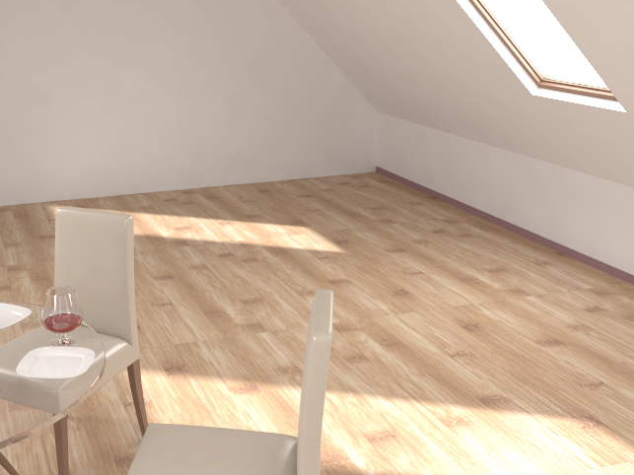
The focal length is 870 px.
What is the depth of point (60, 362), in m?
2.701
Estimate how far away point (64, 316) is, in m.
2.815
